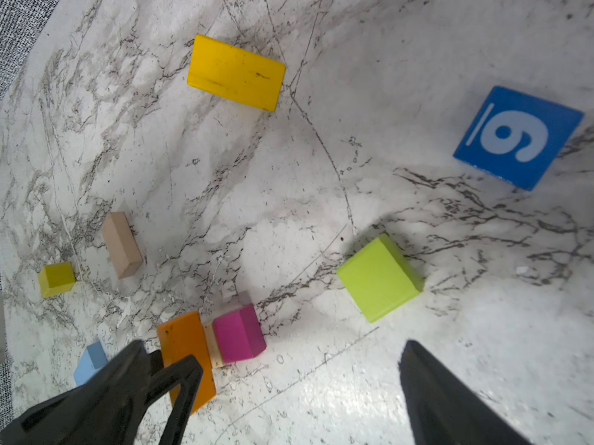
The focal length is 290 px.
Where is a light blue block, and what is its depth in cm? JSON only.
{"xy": [90, 361], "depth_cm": 33.0}
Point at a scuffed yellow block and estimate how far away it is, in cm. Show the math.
Pixel: (236, 72)
Edge pixels: (191, 58), (280, 90)
Apparent span = sqrt((280 - 191)^2 + (90 - 58)^2) = 95 px
True span ≈ 5.8 cm
Depth = focal length * true span / apparent span = 290 * 5.8 / 95 = 17.7 cm
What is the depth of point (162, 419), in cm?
27.6
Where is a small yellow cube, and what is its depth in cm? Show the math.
Pixel: (55, 278)
Edge pixels: (53, 264), (60, 294)
Apparent span = sqrt((60 - 53)^2 + (294 - 264)^2) = 31 px
True span ≈ 3.9 cm
Depth = focal length * true span / apparent span = 290 * 3.9 / 31 = 36.5 cm
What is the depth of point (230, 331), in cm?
19.9
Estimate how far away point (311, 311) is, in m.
0.18
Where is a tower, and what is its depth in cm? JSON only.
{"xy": [215, 343], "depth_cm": 20.9}
